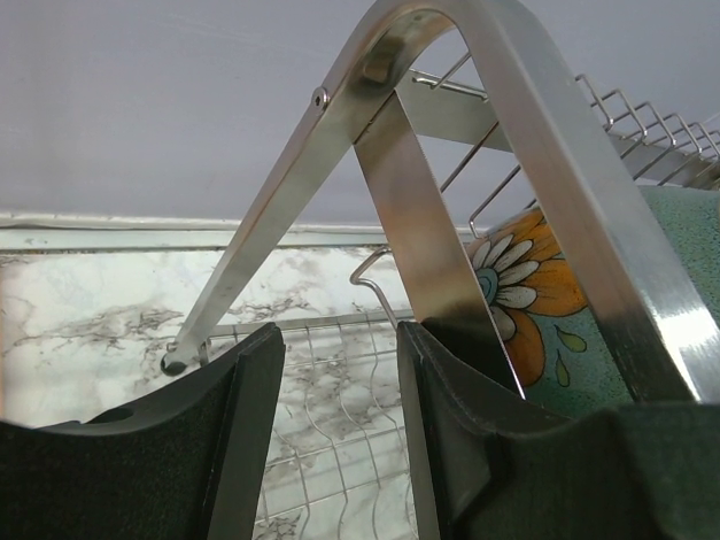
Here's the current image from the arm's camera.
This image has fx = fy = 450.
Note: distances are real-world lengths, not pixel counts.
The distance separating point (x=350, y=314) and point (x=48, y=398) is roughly 12 inches.
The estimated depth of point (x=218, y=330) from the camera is 18 inches.
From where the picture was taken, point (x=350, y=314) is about 22 inches away.
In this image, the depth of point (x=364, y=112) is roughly 6 inches.
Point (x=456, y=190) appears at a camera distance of 25 inches.
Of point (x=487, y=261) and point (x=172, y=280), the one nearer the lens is point (x=487, y=261).
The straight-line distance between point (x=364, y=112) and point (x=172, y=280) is 15 inches.
